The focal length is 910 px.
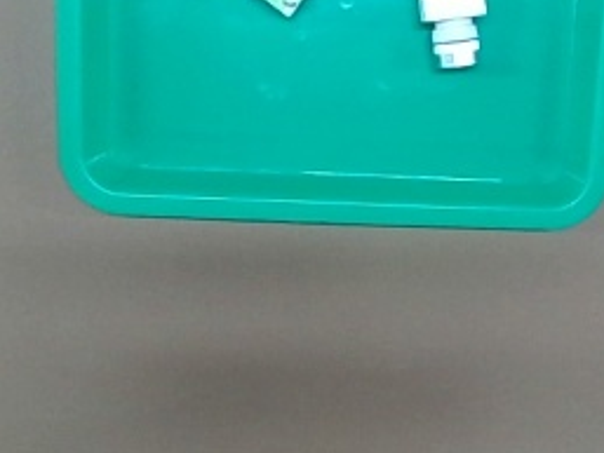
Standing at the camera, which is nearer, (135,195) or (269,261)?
(135,195)

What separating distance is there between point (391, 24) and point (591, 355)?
0.256m

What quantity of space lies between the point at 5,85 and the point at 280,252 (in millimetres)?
196

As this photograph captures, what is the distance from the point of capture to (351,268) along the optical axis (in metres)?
0.588

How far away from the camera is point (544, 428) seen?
2.000 feet

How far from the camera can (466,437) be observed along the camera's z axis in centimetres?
61.1

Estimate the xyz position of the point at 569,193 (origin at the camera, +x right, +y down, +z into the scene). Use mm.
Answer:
(165, -20, 549)

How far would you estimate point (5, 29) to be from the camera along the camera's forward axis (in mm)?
559

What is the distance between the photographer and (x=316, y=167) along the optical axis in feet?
1.887

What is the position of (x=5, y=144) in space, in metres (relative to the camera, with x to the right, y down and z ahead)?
(-0.180, -0.051, 0.574)

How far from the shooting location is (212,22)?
557 mm

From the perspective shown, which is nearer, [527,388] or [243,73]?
[243,73]

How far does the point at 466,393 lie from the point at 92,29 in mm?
330

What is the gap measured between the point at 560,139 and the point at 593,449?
0.217 meters

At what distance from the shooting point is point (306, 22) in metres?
0.556

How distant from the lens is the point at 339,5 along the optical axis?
1.818ft

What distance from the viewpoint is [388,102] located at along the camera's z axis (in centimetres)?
56.6

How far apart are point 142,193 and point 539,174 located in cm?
24.7

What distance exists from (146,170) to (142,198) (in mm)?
27

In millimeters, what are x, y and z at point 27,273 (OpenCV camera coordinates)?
(-172, 29, 591)
